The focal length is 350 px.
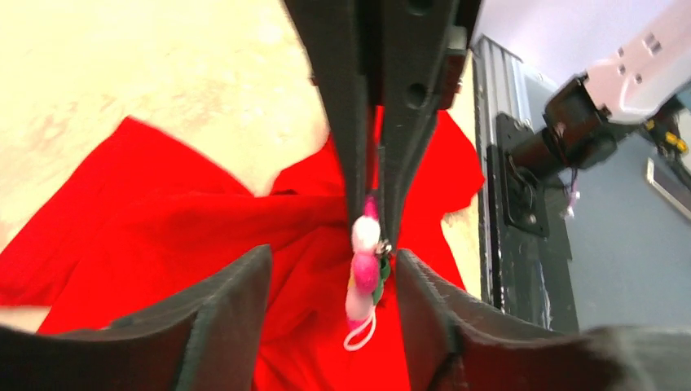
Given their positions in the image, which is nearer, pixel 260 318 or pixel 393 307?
pixel 260 318

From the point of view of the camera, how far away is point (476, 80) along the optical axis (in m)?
0.580

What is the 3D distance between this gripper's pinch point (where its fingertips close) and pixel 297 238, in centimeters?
15.4

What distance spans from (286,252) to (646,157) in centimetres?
80.8

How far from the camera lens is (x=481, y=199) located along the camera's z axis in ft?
1.458

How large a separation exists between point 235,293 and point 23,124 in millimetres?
263

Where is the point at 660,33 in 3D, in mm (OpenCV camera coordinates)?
(273, -143, 306)

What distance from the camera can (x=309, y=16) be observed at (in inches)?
4.43

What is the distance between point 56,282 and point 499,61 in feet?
2.251

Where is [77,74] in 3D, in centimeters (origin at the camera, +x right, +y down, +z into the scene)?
(-22.3, -10.0, 28.4)

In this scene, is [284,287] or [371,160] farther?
[284,287]

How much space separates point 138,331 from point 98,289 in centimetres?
19.7

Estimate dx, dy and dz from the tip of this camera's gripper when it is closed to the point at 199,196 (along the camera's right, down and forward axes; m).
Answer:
(-0.095, -0.025, 0.089)

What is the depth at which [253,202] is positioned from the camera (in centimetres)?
27.7

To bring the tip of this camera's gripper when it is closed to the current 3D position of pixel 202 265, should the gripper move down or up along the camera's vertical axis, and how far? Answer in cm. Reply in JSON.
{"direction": "down", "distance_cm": 2.3}

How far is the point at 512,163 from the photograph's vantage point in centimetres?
47.8

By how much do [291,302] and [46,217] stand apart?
6.87 inches

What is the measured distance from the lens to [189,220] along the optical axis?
0.231 metres

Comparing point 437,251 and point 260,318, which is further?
point 437,251

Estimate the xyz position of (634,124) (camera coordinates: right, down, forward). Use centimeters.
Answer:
(29.6, -7.6, 36.2)

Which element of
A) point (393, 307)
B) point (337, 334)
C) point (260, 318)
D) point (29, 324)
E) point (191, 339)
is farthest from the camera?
point (393, 307)

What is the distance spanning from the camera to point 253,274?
0.387 ft

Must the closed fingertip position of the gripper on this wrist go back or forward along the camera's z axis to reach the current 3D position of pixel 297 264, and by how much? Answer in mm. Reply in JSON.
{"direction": "forward", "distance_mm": 145}

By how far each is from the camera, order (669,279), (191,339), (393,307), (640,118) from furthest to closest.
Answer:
(669,279)
(640,118)
(393,307)
(191,339)

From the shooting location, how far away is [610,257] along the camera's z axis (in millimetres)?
500

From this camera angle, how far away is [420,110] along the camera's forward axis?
130 millimetres

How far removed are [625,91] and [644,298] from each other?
32.5cm
